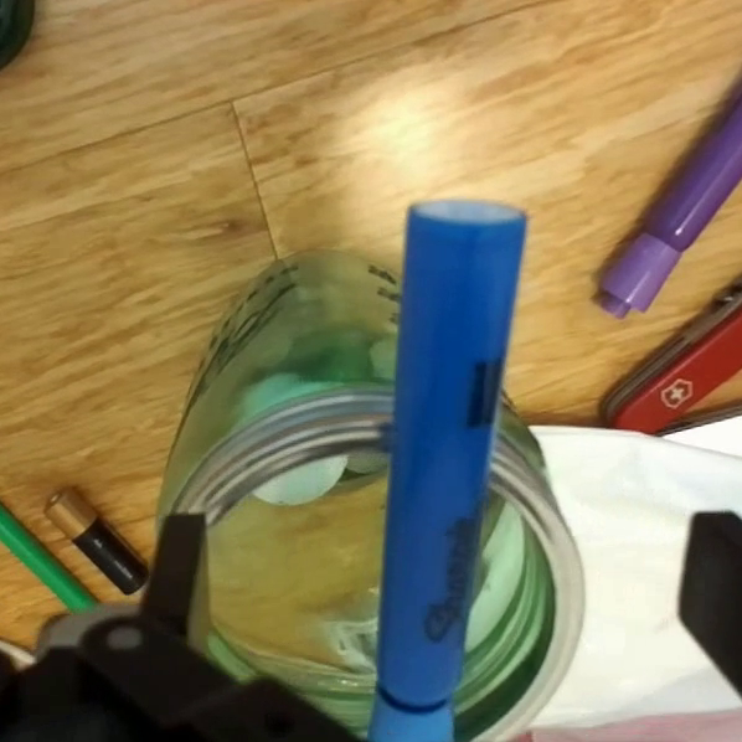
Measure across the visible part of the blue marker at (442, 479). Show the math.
Actual size ≈ 1.6 cm
Endpoints: (390, 475), (486, 483)
Size in pixels = √((486 - 390)² + (483 - 475)²) = 96 px
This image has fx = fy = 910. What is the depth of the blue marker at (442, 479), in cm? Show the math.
Distance from the camera = focal length × actual size / size in pixels = 910 × 1.6 / 96 = 15.2 cm
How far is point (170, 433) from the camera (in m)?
0.345
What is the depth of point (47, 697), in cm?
11.2
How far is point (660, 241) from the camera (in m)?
0.301
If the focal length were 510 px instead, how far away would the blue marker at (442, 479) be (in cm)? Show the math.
Distance from the camera = focal length × actual size / size in pixels = 510 × 1.6 / 96 = 8.5 cm
